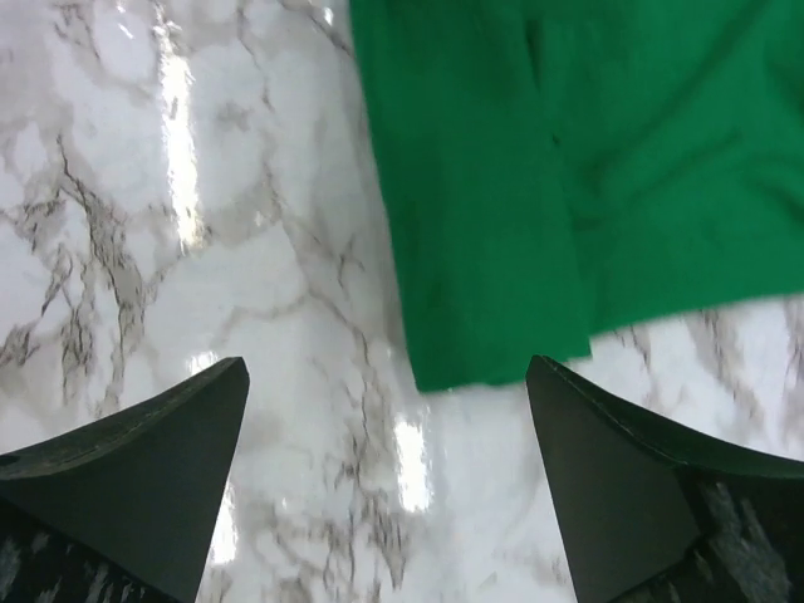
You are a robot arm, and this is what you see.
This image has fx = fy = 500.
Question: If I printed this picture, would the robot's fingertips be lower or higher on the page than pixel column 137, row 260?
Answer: Lower.

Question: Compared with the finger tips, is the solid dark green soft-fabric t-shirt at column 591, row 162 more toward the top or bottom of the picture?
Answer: Top.

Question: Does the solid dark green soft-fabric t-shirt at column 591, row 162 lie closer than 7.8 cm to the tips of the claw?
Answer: Nope.

